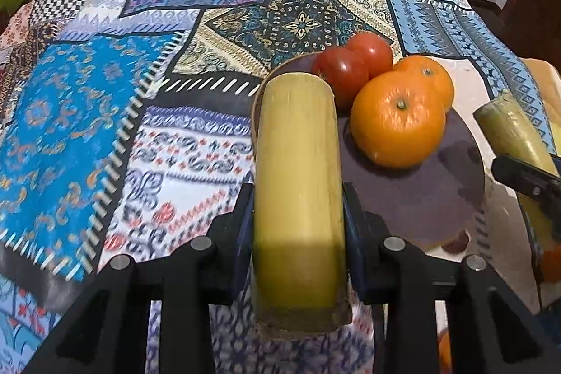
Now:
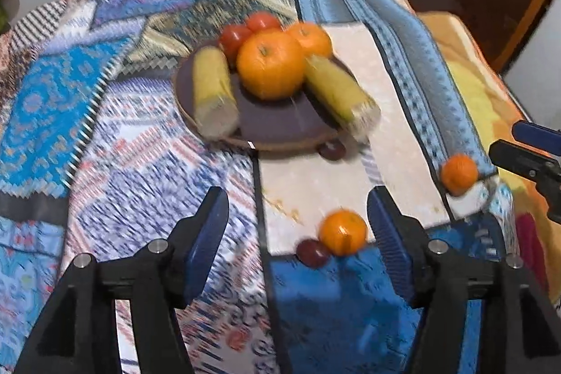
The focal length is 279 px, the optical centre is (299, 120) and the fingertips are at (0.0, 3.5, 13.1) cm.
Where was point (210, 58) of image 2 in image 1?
[314, 96]
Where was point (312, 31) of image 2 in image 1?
[436, 72]
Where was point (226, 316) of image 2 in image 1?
out of view
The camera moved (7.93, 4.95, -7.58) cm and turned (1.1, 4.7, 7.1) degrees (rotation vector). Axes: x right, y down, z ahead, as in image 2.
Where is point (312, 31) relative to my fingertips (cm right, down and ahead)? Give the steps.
Same point in image 1: (436, 72)
Lens distortion: too large to triangulate
Depth ≈ 29.9 cm
Right of the camera ≈ 1.5 cm
Down from the camera ≈ -9.9 cm
From the fingertips = (right, down, depth) - fingertips = (1.5, -9.9, 29.9) - (0.0, 3.5, 13.1) = (1.5, -13.4, 16.8) cm
Between the fingers? no
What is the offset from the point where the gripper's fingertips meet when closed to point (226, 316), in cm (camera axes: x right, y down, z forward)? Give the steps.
Same point in image 1: out of view, so can't triangulate
Depth ≈ 13.7 cm
Right of the camera ≈ -4.5 cm
Down from the camera ≈ 12.1 cm
From the fingertips = (right, down, depth) - fingertips = (-4.5, 12.1, 13.7) - (0.0, 3.5, 13.1) = (-4.5, 8.6, 0.6) cm
Between the fingers? no
